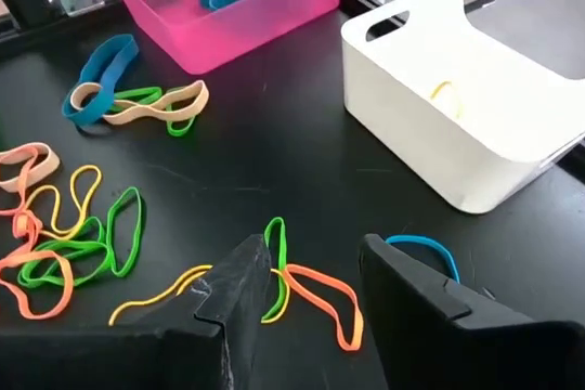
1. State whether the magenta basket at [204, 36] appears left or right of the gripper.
Left
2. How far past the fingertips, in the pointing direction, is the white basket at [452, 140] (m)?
0.151 m
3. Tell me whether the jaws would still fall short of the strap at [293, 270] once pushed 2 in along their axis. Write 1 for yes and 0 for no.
1
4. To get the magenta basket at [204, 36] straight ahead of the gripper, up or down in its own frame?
Up
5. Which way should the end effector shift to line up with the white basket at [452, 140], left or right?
Right
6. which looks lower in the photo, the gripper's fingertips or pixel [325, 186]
The gripper's fingertips
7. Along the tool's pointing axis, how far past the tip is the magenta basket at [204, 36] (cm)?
31.0 cm
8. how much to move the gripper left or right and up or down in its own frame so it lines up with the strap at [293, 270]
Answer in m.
0.005 m left, 0.093 m down
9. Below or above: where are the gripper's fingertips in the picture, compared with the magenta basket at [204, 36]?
Below
